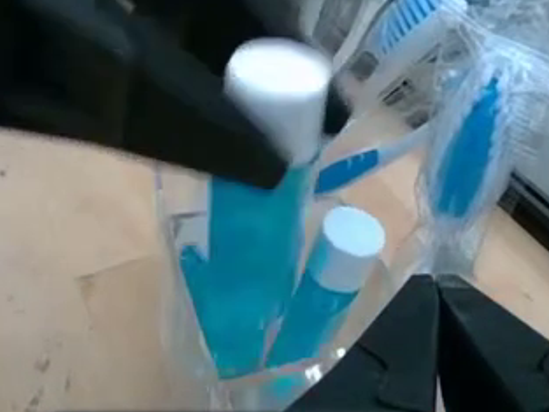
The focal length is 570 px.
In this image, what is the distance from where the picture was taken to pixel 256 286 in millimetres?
160

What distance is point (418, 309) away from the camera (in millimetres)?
84

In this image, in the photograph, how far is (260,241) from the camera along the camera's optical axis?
15.0cm

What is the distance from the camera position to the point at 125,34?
11.7 cm

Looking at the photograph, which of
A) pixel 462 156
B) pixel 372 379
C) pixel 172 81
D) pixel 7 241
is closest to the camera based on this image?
pixel 372 379

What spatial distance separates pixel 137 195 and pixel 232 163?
0.21 m

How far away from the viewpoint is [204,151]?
0.12m

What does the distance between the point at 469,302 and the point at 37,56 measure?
9.6cm

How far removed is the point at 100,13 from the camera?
117 mm

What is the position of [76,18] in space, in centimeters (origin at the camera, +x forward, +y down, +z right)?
(11.4, -3.5, -3.6)

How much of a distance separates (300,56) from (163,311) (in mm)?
170

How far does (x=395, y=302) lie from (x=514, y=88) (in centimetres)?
8.7

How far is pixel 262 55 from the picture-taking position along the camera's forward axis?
133 millimetres

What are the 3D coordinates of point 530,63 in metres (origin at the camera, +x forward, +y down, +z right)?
(0.146, -0.039, 0.071)

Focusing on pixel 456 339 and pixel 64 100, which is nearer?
pixel 456 339

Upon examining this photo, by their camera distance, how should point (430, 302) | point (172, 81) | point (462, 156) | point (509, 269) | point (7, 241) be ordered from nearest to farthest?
point (430, 302) < point (172, 81) < point (462, 156) < point (7, 241) < point (509, 269)

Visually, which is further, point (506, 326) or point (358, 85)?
point (358, 85)

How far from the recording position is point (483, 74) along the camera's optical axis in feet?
0.48

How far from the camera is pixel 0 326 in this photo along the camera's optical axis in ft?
0.84

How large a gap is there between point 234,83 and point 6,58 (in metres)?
0.04

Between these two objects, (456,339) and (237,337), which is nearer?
(456,339)

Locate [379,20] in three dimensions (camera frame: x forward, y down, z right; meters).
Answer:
(0.162, -0.054, 0.031)

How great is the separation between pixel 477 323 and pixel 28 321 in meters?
0.23
